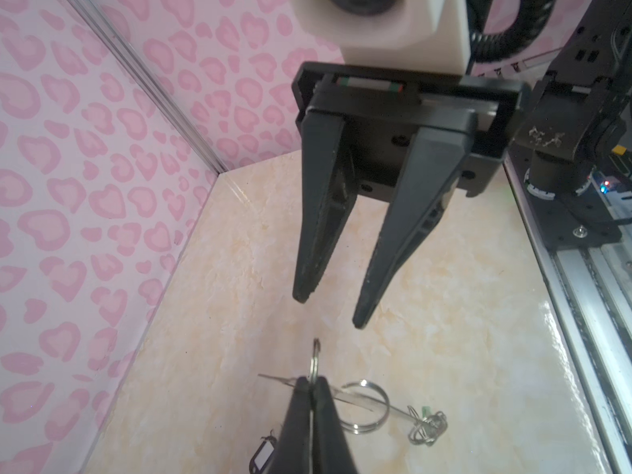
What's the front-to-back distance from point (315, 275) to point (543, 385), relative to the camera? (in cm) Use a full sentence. From the camera, point (543, 385) is more distant than point (315, 275) by 15.9 centimeters.
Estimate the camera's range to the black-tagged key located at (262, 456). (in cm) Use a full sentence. Along the camera's viewing axis, the black-tagged key located at (262, 456) is 35.2 centimeters out.
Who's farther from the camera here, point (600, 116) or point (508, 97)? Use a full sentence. Of point (600, 116) and point (508, 97), the one with the larger depth is point (600, 116).
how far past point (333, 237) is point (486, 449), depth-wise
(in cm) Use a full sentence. The depth of point (486, 449) minus the depth of point (333, 237) comes out to 13.6 centimeters.
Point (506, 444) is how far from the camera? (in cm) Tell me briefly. The camera is separated from point (506, 444) by 27.4 centimeters.
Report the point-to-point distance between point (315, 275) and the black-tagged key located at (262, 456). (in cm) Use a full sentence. The distance of point (315, 275) from the black-tagged key located at (262, 456) is about 34.4 centimeters.
